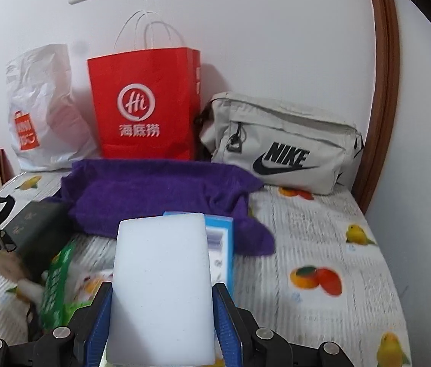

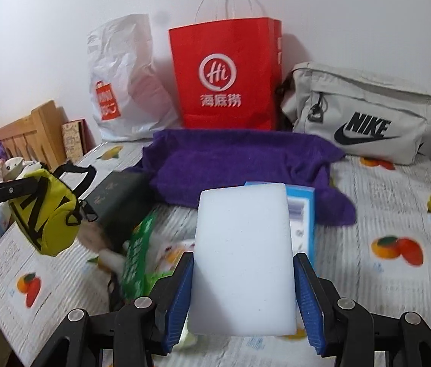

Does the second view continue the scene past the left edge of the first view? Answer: yes
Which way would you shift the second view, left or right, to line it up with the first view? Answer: left
